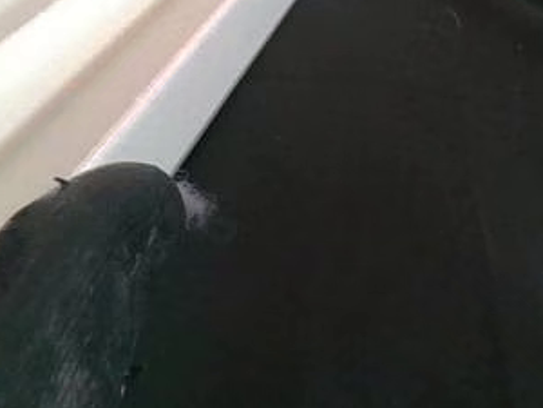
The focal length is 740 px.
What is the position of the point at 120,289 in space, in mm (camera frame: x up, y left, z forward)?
(-9, 16, 79)

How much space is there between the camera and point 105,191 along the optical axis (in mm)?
87

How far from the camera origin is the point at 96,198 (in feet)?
0.278

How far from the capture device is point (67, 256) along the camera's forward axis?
0.246 feet

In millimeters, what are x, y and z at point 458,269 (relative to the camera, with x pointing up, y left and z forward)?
(-18, -53, 208)

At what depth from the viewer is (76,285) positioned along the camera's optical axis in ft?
0.241

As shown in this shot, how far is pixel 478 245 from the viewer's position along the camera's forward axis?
0.215 m

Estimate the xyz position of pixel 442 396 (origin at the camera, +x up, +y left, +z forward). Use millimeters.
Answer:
(-45, -40, 174)

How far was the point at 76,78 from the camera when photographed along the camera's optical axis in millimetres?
228

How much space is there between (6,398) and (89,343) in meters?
0.011

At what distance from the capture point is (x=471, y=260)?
0.690ft

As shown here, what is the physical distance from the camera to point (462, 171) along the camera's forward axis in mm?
245

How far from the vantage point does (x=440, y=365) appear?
181mm
